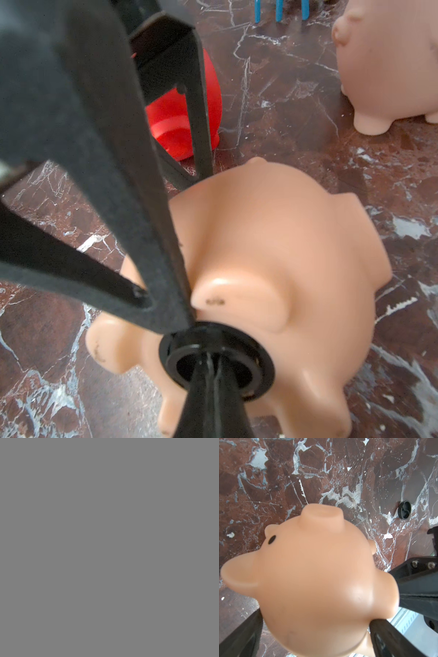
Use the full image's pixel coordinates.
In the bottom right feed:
**Sideways adjustment for the loose black plug located at 404,510?**
Right 180 millimeters

**Robot, how far forward along the tool axis is the loose black plug located at 404,510 from your fingertips?**
About 191 millimeters

**In the camera on the hand, the loose black plug located at 404,510 is how much up or down from the gripper center line?**
Up 38 millimeters

